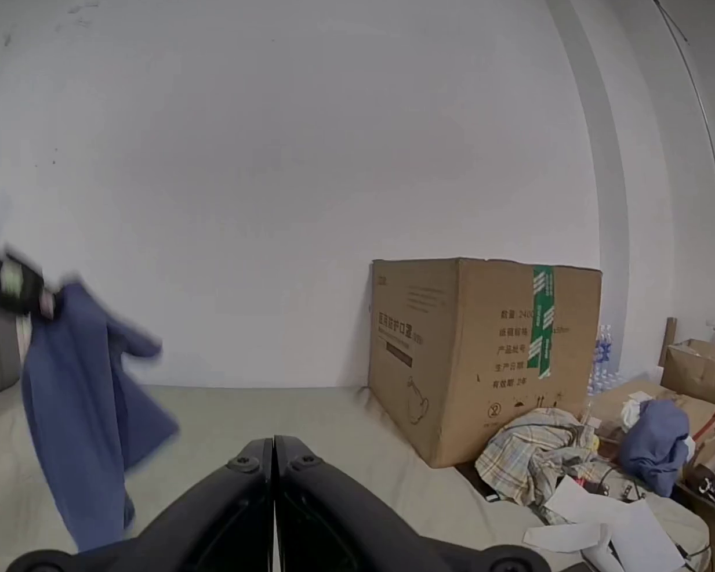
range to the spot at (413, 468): 714 mm
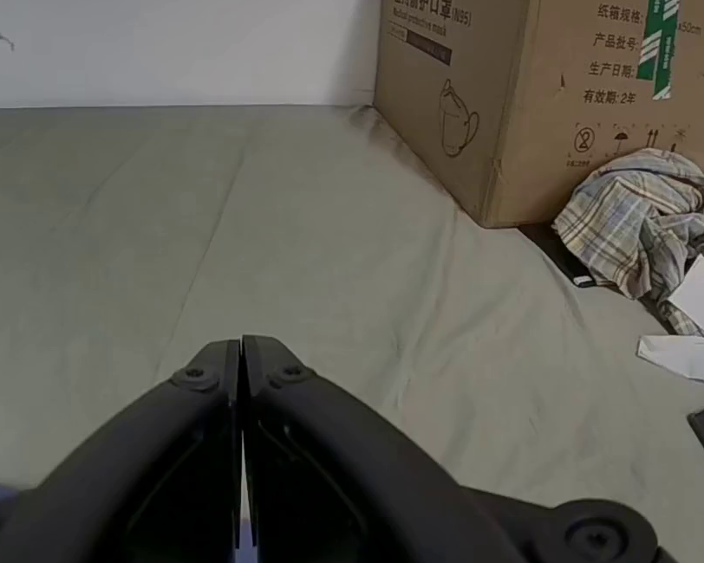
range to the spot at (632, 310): 592 mm
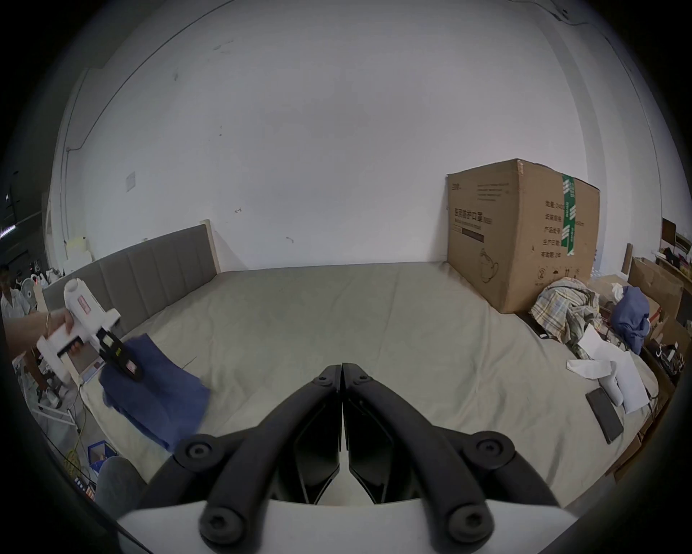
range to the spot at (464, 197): 797 mm
